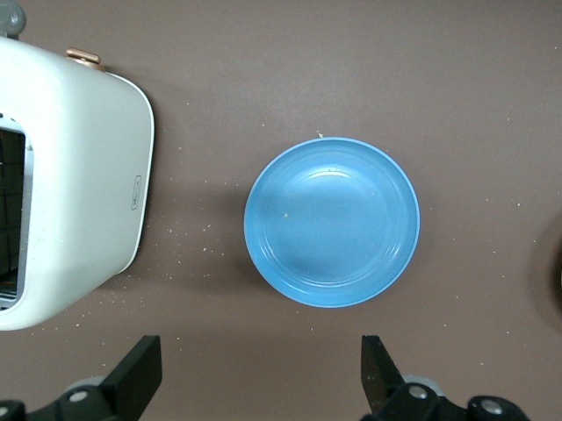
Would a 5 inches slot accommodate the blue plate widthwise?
nope
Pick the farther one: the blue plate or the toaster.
the blue plate
